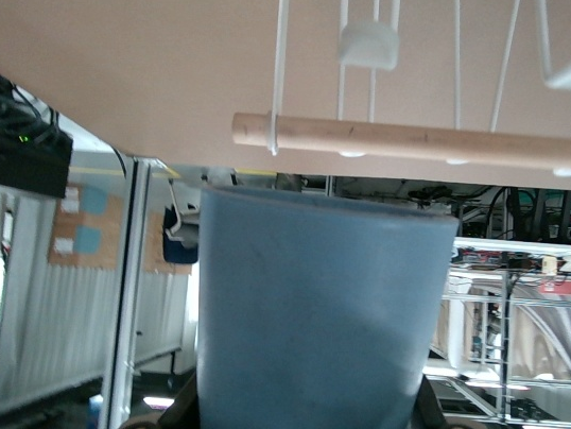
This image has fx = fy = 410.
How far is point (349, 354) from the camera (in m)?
0.104
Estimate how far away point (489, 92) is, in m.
0.482
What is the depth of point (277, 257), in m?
0.095
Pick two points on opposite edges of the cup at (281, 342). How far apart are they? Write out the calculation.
Physical size: about 6.5 cm
Edges: (197, 341), (428, 346)
Size in pixels = sqrt((428 - 197)^2 + (346 - 341)^2) = 231 px
